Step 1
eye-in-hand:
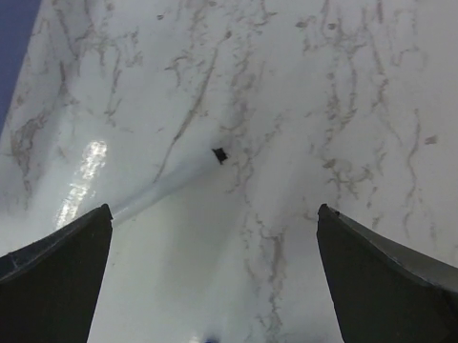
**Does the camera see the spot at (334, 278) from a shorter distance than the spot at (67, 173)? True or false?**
True.

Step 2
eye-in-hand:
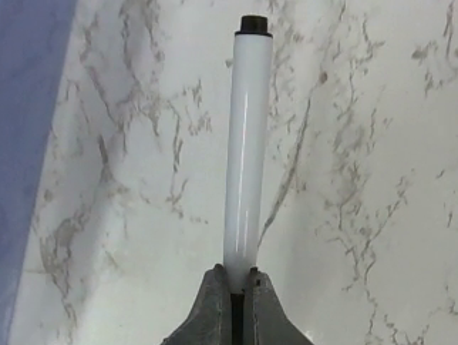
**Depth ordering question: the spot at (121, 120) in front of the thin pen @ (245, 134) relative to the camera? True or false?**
False.

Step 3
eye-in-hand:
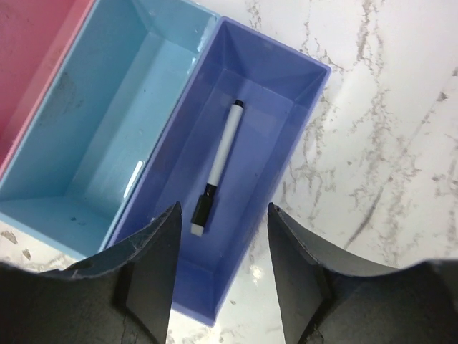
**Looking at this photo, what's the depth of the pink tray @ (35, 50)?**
Maybe 0.228 meters.

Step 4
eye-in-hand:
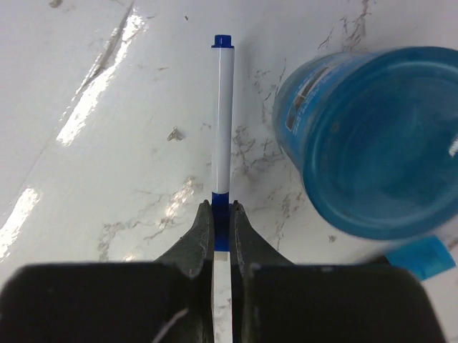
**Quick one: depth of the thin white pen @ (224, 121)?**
Approximately 0.122 meters.

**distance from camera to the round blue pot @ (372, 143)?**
The round blue pot @ (372, 143) sits about 0.086 meters away.

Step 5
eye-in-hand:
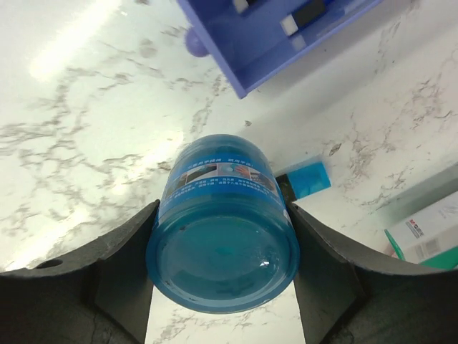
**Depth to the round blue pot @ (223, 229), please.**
Roughly 0.103 meters from the viewpoint.

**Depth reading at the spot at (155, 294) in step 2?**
Maybe 0.216 meters.

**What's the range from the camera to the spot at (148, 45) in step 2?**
That's 0.219 meters.

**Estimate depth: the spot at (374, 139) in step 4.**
Estimated at 0.085 meters.

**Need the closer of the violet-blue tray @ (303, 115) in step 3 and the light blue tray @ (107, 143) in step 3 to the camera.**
The violet-blue tray is closer.

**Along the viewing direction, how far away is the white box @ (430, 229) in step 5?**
Approximately 0.232 meters.

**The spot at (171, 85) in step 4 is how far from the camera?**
Maybe 0.147 meters.

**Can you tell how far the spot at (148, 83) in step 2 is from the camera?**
I'd say 0.218 meters.

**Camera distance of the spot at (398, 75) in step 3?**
It's about 0.239 meters away.

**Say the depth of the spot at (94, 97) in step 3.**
About 0.210 meters from the camera.

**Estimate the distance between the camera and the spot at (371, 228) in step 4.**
Approximately 0.096 meters.

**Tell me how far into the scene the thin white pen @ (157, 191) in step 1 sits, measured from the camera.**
About 0.196 meters.

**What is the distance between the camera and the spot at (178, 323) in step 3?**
Its depth is about 0.229 meters.

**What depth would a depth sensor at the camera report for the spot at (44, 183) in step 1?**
It's roughly 0.197 meters from the lens.

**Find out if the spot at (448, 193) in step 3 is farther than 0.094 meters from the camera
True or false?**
True.

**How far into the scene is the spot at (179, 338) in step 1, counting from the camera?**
0.204 meters, roughly.

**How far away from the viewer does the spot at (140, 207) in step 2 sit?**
I'd say 0.217 meters.

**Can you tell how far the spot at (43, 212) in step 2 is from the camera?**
Its depth is about 0.218 meters.

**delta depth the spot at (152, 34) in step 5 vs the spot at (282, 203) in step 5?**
My estimate is 0.083 meters.

